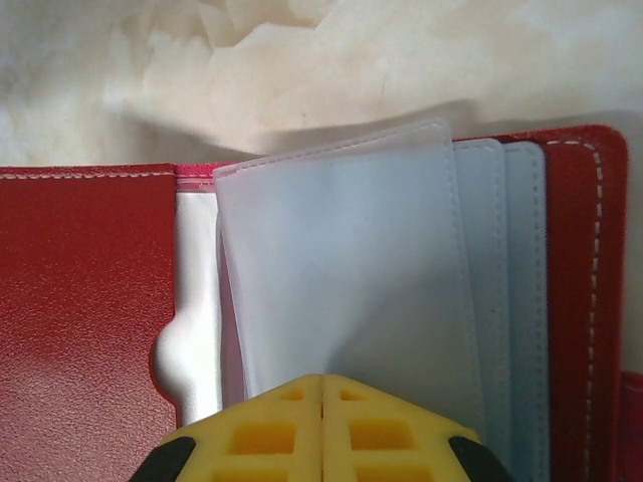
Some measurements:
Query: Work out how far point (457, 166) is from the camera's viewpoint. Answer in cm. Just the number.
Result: 7.3
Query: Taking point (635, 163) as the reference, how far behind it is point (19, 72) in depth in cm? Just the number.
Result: 10.9
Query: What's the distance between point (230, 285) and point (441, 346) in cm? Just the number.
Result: 5.4
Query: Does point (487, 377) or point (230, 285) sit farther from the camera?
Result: point (230, 285)
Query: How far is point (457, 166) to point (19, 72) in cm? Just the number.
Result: 19.8
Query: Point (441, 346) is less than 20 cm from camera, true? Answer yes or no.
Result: yes
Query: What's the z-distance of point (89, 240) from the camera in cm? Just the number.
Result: 10.4
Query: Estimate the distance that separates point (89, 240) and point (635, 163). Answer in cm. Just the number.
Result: 12.1
